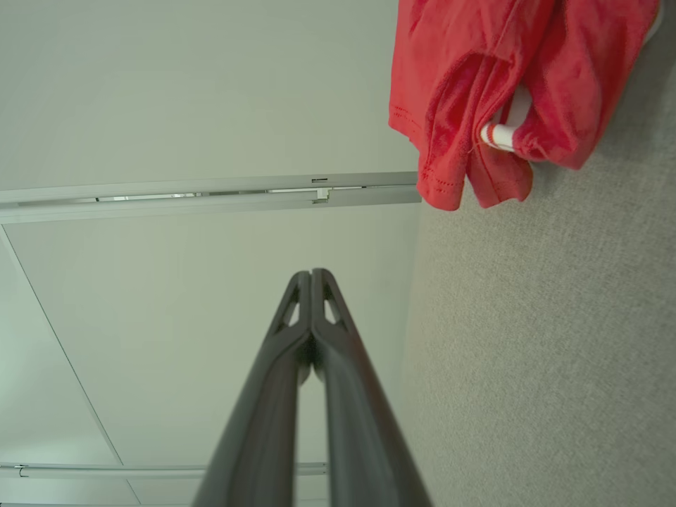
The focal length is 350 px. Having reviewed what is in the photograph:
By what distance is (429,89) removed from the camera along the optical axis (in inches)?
6.36

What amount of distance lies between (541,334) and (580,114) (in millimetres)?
115

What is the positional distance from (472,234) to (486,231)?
1.7 cm

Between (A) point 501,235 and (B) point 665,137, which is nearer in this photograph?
(B) point 665,137

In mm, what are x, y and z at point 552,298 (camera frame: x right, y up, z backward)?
(105, -22, -182)

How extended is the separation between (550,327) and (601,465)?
6.3 cm

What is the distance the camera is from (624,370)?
0.150 meters

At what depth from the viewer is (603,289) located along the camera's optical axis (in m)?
0.155

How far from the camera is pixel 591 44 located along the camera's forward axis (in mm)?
117

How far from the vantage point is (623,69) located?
0.119 metres

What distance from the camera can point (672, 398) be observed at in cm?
13.3

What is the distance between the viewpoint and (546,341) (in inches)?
7.41

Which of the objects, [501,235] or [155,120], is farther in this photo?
[155,120]

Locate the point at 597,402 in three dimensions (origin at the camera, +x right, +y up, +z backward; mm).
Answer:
(114, -66, -163)

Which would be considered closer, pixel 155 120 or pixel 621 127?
pixel 621 127

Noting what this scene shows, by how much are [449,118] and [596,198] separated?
69 mm

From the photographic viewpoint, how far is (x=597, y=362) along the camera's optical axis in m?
0.161

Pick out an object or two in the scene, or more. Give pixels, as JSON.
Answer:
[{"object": "garment", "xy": [505, 92]}]
